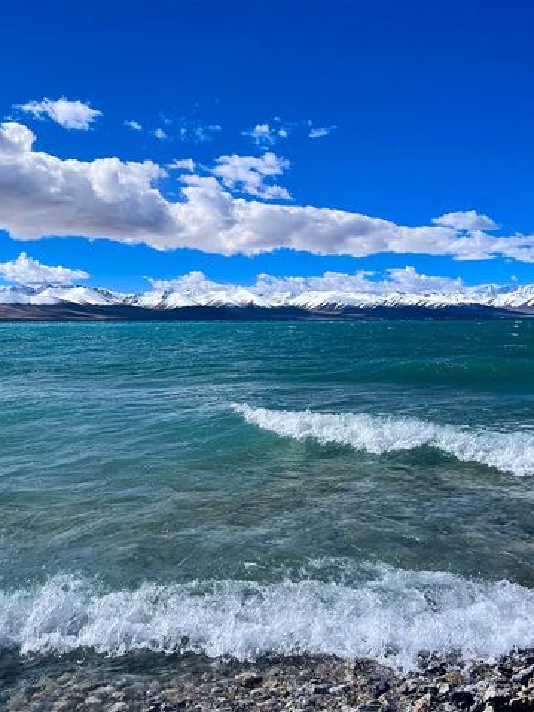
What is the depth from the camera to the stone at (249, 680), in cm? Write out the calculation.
Edges: (235, 680), (262, 680)
Physical size parallel to the image plane ≈ 33.2 cm
Size in the image = 262 − 235 = 27 px
Focal length ≈ 550 px
Depth = focal length × physical size / size in the image = 550 × 33.2 / 27 = 676.3 cm
